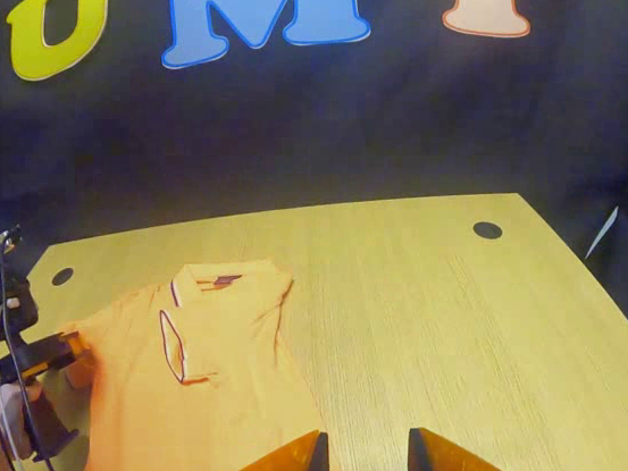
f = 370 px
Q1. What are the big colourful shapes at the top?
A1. Printed letters

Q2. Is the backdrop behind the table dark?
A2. Yes, the backdrop is dark.

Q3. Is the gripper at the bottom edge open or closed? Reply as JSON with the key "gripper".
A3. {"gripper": "open"}

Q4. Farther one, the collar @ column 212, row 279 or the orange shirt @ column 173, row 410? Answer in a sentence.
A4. Depth comparison of the collar @ column 212, row 279 and the orange shirt @ column 173, row 410: the farther is the collar.

